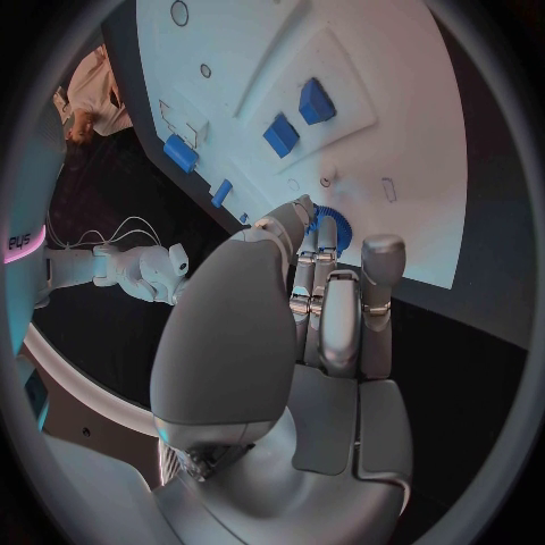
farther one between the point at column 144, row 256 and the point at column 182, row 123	the point at column 144, row 256
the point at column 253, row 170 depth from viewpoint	18 cm
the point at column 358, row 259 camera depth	20 cm
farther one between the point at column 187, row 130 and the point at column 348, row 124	the point at column 187, row 130
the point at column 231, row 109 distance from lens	11 cm
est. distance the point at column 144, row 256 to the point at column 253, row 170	28 cm
